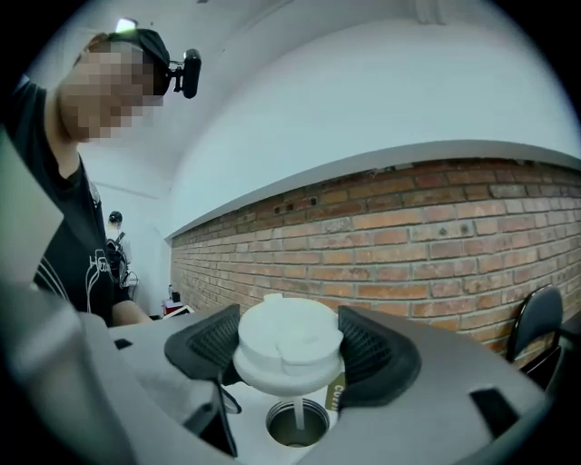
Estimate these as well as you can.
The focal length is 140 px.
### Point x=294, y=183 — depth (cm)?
Approximately 51.5 centimetres.

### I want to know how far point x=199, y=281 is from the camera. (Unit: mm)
Approximately 1069 millimetres.

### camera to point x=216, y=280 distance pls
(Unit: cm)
Approximately 89.8 centimetres.

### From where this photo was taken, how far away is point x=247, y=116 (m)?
Approximately 0.736 metres.

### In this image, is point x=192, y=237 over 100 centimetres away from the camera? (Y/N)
Y.

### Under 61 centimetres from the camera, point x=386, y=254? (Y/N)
Y.

